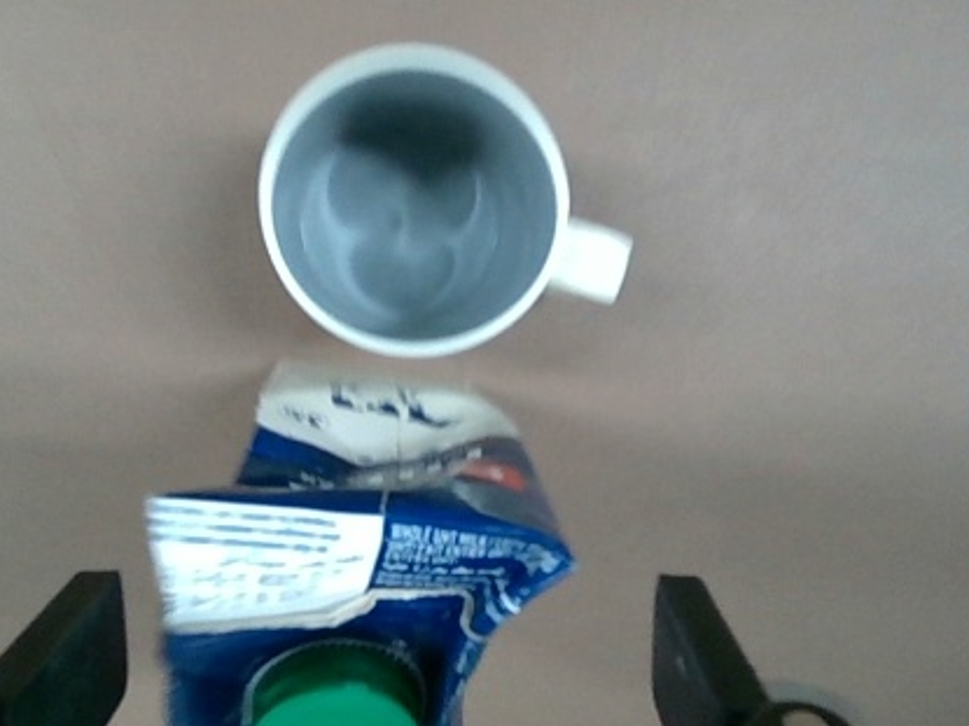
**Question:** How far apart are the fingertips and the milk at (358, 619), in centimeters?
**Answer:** 0.7

